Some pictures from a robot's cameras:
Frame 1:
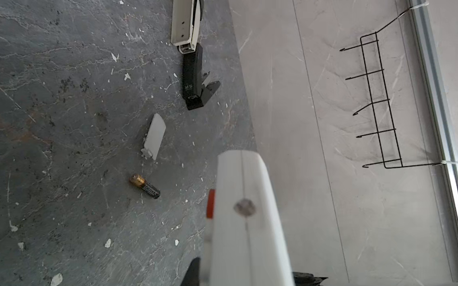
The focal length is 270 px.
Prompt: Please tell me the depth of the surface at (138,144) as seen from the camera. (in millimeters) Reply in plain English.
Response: It's roughly 320 mm from the lens.

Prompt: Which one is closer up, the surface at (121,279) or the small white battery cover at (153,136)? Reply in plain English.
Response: The closer one is the surface at (121,279).

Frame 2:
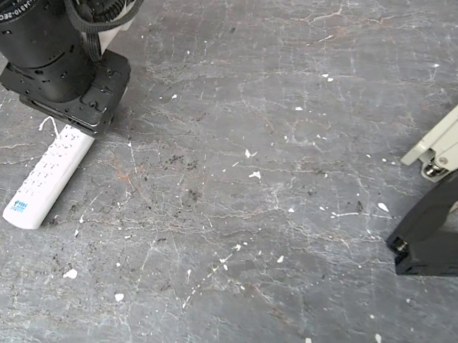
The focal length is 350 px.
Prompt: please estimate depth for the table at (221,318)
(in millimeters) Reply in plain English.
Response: 295 mm, roughly.

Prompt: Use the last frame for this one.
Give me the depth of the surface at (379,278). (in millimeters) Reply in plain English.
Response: About 315 mm.

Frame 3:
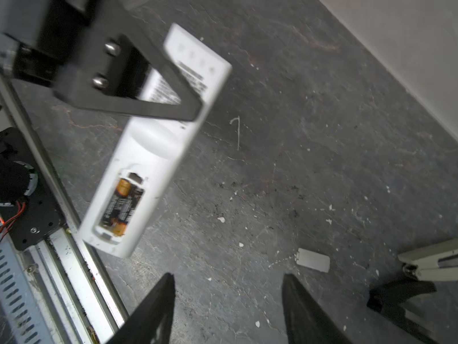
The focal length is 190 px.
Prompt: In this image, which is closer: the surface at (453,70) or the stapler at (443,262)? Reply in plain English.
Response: The stapler at (443,262), it seems.

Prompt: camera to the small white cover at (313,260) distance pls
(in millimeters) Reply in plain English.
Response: 328 mm, roughly.

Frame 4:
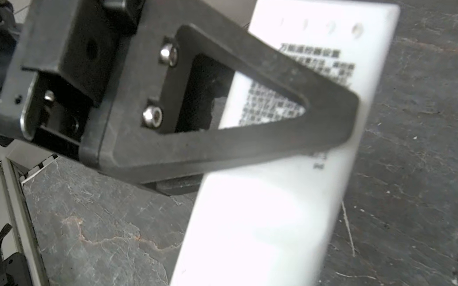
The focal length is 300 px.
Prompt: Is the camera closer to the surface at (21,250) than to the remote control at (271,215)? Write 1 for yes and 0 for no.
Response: 0

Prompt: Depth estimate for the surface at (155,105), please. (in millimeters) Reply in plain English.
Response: The depth is 103 mm.

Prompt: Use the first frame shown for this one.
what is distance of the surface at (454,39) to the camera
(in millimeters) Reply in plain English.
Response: Around 641 mm.

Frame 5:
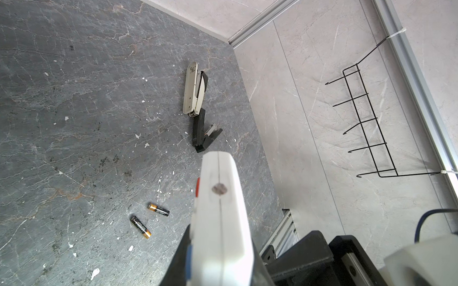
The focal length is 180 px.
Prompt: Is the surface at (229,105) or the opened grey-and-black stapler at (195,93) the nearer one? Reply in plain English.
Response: The opened grey-and-black stapler at (195,93) sits closer.

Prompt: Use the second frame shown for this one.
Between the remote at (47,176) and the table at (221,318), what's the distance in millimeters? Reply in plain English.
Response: 213 mm

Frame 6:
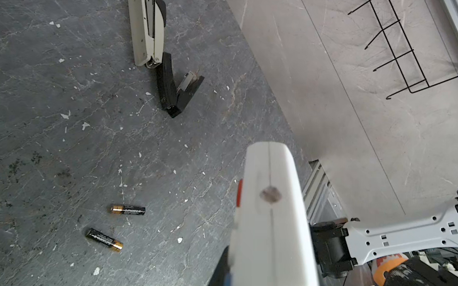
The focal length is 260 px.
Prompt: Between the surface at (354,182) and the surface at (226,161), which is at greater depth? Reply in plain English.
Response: It's the surface at (354,182).

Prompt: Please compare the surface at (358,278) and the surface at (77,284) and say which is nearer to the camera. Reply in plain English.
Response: Pretty sure it's the surface at (77,284).

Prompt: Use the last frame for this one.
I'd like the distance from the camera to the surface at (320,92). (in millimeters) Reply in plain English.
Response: 732 mm, roughly.

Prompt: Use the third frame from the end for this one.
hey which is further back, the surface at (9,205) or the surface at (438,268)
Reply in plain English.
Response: The surface at (9,205) sits farther back.

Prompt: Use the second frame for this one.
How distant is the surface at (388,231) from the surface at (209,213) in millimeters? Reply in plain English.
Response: It's about 152 mm.

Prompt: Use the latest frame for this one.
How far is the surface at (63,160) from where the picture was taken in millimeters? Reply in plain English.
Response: 354 mm.

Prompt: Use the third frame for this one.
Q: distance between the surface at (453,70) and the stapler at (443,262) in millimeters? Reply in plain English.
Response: Estimated: 359 mm.

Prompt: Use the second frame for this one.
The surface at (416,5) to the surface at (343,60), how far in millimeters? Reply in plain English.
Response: Close to 121 mm.

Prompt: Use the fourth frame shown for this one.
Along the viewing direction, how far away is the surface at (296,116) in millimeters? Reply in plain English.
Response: It's 102 mm away.

